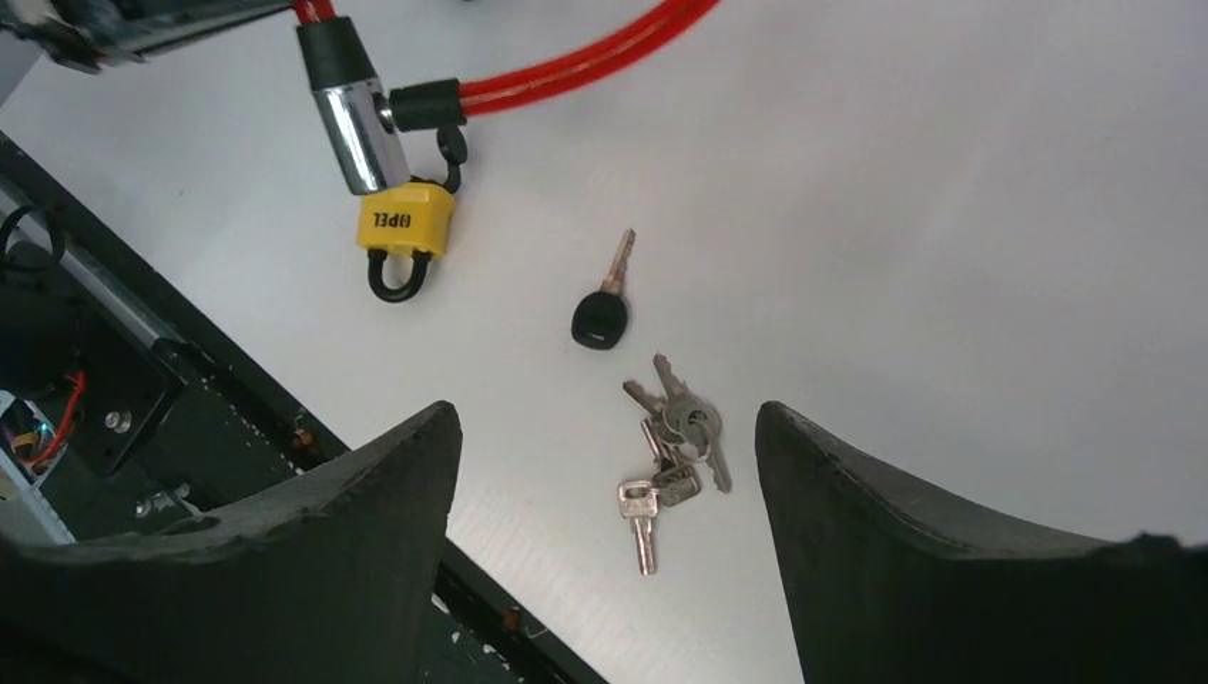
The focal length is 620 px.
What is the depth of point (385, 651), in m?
0.10
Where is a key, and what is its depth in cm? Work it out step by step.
Position in the image: (640, 502)
Endpoints: (636, 480), (646, 575)
Span in pixels = √((646 - 636)² + (575 - 480)²) = 96 px
True span ≈ 4.1 cm
Distance = focal length × true span / span in pixels = 620 × 4.1 / 96 = 26.5 cm
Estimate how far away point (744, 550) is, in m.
0.26
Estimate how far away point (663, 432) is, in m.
0.28
